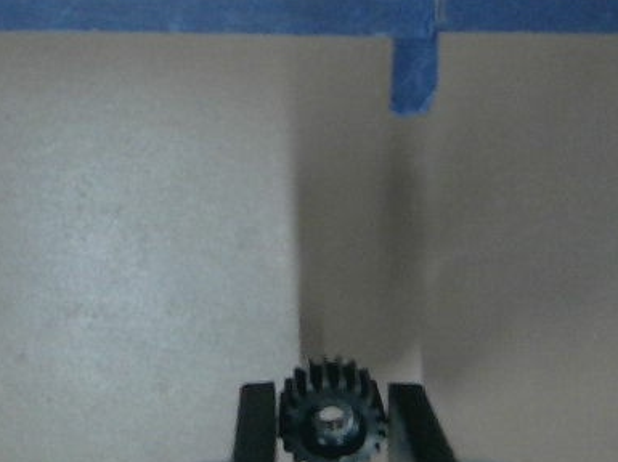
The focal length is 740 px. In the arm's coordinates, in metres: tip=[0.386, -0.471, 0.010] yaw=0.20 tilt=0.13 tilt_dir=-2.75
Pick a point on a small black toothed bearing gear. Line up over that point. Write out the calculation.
Small black toothed bearing gear: pixel (331, 406)
Spot straight below the gripper: (332, 435)
Offset right in the picture ≈ 0.000 m
Offset up in the picture ≈ 0.010 m
Picture right, in the arm's axes = (cos(yaw), sin(yaw)) = (cos(0.20), sin(0.20)) = (0.980, 0.199)
Picture up, in the arm's axes = (-sin(yaw), cos(yaw)) = (-0.199, 0.980)
Move = offset right * picture right + offset up * picture up = 0.000 * (0.980, 0.199) + 0.010 * (-0.199, 0.980) = (-0.002, 0.010) m
Target = tip + move = (0.386, -0.471) + (-0.002, 0.010) = (0.384, -0.461) m
Distance to move = sqrt((-0.002)^2 + 0.010^2) = 0.010 m
Lined up to begin with (within 0.02 m)? 0.010 < 0.02, so yes
